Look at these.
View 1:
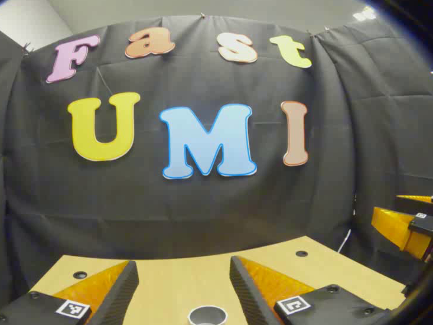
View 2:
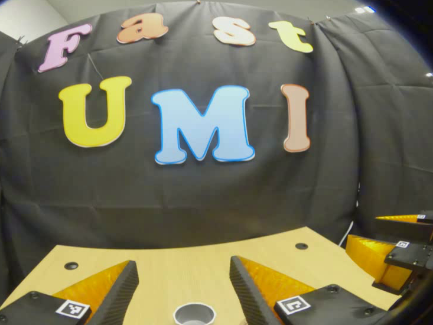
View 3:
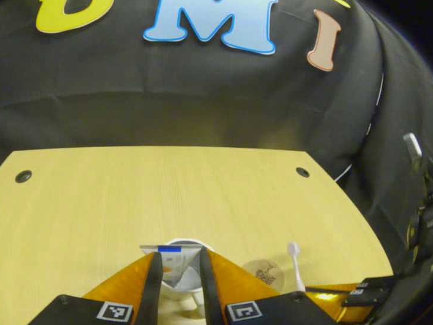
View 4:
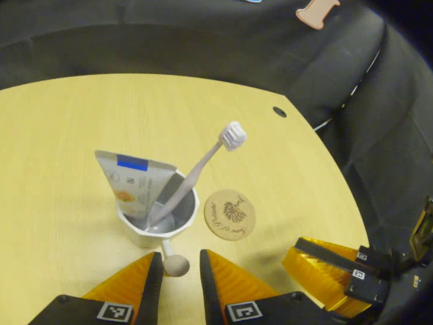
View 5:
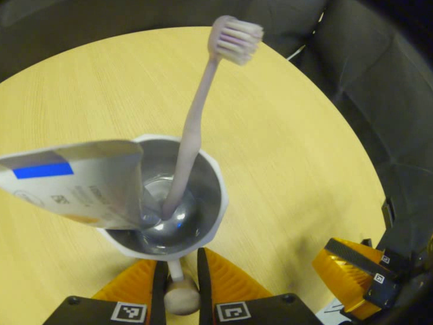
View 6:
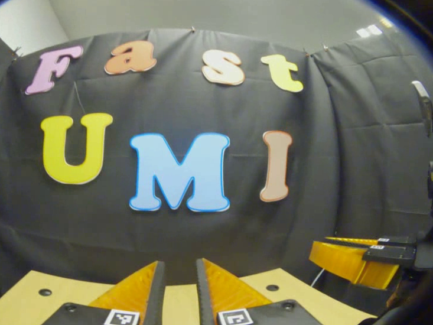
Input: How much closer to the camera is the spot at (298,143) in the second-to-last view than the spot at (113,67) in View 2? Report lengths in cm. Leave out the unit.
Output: 21.9
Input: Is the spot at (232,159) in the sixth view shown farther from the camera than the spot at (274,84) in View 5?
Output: yes
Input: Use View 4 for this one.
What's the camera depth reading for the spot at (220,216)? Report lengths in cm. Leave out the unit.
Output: 28.1
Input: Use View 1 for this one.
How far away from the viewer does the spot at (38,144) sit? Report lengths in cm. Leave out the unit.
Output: 57.5
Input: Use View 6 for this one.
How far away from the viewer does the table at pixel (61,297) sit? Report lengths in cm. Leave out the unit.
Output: 24.4
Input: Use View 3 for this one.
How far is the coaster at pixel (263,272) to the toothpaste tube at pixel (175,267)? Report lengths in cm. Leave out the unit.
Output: 23.4
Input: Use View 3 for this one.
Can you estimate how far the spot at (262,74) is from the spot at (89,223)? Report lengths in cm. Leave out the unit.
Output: 64.9
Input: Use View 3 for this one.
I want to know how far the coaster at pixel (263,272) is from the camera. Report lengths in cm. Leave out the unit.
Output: 28.8
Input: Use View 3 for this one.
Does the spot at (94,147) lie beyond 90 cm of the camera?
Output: no
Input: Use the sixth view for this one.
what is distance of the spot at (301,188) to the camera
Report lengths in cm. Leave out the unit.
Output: 72.7
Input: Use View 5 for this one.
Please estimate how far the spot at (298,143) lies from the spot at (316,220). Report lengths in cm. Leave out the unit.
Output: 17.5
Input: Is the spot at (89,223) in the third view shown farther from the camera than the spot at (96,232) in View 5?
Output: yes
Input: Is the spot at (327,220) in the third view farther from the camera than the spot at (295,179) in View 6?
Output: no
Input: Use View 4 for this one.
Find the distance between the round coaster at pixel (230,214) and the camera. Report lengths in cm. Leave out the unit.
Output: 28.9
